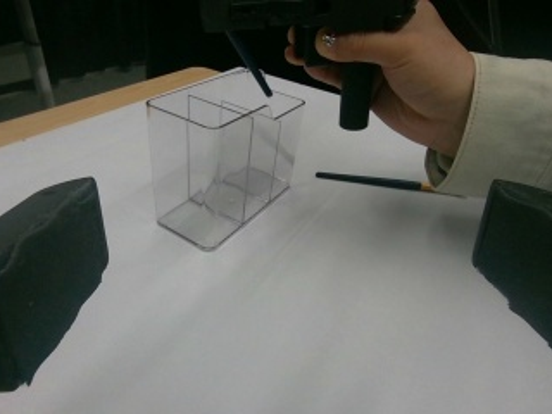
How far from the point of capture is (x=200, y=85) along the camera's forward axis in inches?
11.35

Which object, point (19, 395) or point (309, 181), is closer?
point (19, 395)

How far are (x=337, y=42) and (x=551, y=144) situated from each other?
161mm

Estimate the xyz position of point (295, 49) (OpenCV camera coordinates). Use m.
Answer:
(0.014, -0.117, 0.278)

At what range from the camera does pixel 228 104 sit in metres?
0.314

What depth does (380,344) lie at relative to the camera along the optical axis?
235mm

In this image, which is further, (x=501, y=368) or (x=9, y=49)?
(x=9, y=49)

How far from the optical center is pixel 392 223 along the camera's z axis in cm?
34.3

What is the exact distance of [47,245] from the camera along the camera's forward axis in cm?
6.3

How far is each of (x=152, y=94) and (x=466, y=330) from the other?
51.9 cm

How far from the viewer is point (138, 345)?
213 millimetres

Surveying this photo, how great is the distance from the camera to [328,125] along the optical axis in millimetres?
513

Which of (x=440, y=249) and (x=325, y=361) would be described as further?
(x=440, y=249)

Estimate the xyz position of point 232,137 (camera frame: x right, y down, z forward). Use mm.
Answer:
(-29, -45, 243)

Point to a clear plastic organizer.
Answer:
[221,169]

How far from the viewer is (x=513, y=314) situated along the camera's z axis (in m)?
0.269

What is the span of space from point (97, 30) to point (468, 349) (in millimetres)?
2604

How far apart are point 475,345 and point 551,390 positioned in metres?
0.043
